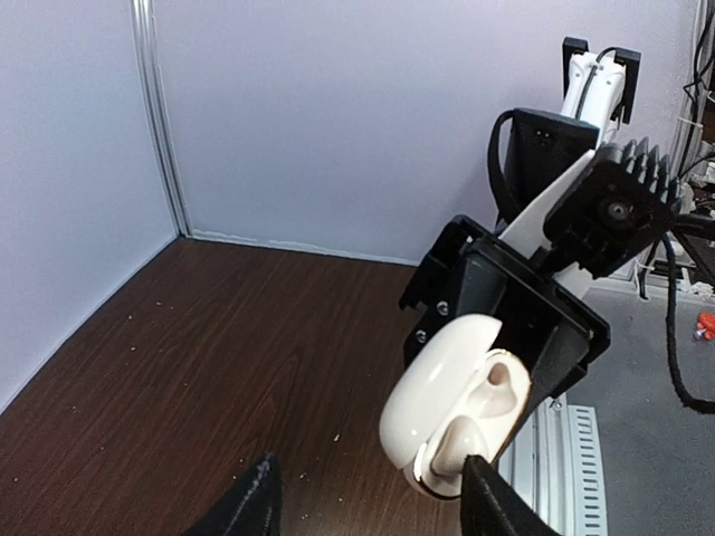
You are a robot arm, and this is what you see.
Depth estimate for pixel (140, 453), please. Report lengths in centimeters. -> 36.7 cm.
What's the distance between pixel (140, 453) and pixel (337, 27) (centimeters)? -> 68.9 cm.
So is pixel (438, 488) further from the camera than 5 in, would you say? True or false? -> False.
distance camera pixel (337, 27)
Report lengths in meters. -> 0.528 m.
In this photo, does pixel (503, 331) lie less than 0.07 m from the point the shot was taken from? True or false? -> False.
